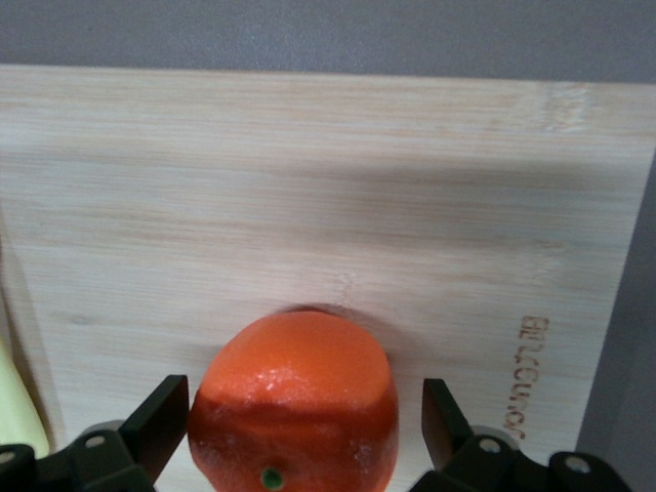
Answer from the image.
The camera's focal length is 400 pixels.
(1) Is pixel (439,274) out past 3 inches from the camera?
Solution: yes
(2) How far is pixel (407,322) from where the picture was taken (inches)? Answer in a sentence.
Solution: Measured from the camera, pixel (407,322) is 6.3 inches away.
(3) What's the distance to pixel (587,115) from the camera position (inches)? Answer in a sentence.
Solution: The distance between the lens and pixel (587,115) is 5.2 inches.
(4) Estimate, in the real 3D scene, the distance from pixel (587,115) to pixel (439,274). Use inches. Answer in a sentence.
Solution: The actual distance between pixel (587,115) and pixel (439,274) is close to 2.9 inches.
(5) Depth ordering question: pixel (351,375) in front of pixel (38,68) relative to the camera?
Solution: yes
